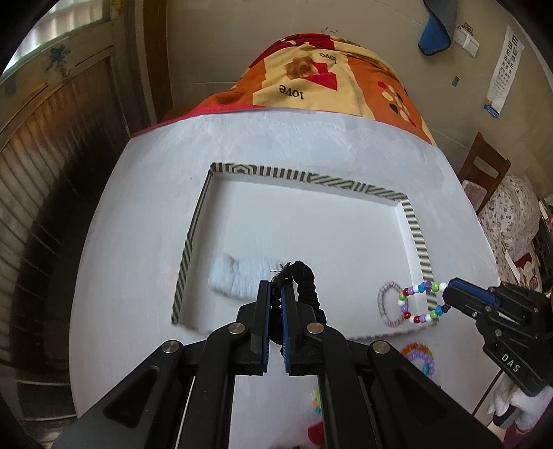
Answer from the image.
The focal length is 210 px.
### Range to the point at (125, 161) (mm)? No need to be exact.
305 millimeters

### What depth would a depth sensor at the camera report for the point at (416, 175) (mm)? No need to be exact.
386 millimeters

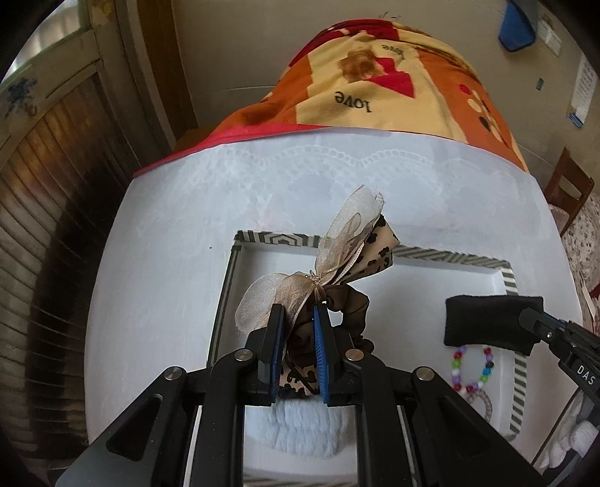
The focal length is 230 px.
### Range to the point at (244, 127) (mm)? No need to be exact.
248 millimeters

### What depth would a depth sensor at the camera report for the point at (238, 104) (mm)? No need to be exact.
509 millimeters

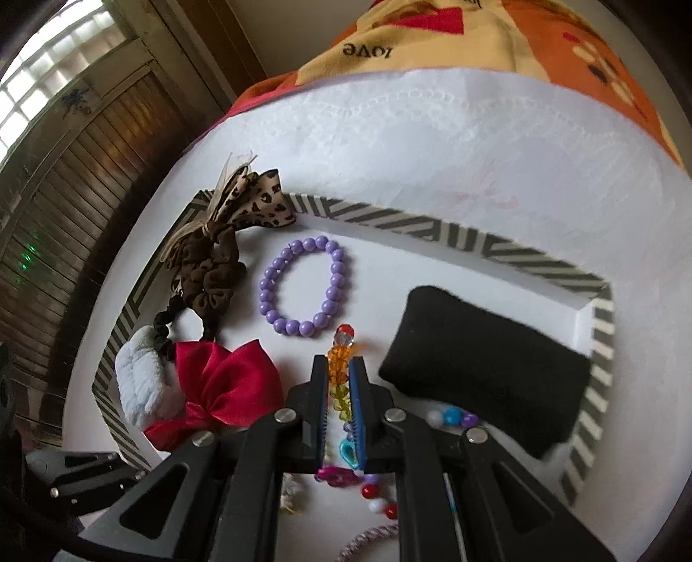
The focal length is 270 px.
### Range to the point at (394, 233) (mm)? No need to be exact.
155 millimeters

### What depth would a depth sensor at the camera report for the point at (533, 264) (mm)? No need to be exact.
112 millimeters

